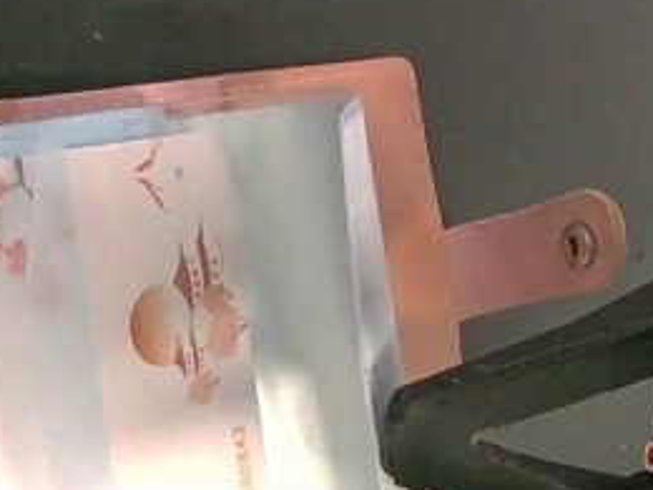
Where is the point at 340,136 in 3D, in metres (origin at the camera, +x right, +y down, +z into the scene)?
(0.002, -0.018, 0.164)

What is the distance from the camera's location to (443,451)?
0.156m

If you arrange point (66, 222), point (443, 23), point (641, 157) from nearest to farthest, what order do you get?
1. point (66, 222)
2. point (443, 23)
3. point (641, 157)

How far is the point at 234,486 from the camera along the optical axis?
0.164m

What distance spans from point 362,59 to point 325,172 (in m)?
0.052

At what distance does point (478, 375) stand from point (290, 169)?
47 mm

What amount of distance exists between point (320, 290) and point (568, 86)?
5.55 inches

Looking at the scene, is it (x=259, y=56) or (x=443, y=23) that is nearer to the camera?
(x=259, y=56)

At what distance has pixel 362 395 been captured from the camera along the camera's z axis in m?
0.168

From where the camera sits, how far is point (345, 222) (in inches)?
6.43

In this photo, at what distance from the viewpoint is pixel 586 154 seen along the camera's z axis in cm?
28.6

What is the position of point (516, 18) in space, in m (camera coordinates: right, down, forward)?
(0.050, -0.059, 0.257)

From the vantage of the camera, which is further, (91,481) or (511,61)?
(511,61)

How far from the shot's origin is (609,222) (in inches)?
7.55

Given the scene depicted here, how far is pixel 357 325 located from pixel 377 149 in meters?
0.052

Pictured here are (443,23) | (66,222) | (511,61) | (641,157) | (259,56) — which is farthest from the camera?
(641,157)

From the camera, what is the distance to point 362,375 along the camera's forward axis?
167mm

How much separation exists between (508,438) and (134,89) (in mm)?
139

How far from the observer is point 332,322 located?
168 millimetres

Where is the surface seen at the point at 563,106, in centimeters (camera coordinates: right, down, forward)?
(6.7, -3.9, 27.5)

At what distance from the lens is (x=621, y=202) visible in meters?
0.303

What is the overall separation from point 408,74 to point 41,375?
0.368 feet

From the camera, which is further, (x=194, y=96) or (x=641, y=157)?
(x=641, y=157)
